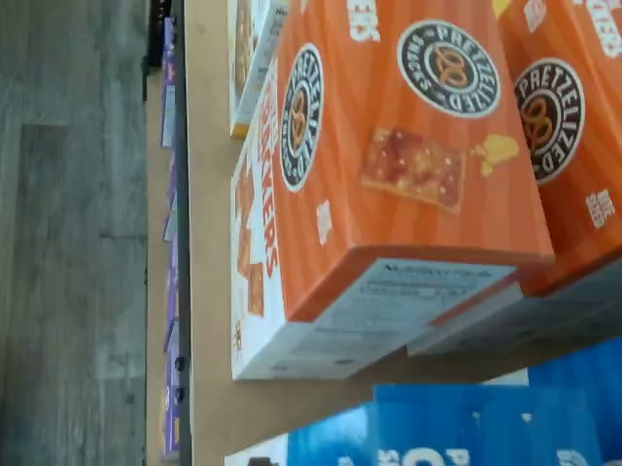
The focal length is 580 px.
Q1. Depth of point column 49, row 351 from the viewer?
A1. Roughly 0.999 metres

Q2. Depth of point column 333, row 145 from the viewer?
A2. Roughly 0.191 metres

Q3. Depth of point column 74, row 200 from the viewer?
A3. Roughly 1.121 metres

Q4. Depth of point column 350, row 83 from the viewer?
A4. Roughly 0.195 metres

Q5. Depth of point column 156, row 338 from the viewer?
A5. Roughly 0.999 metres

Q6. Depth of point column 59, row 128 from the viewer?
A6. Roughly 1.172 metres

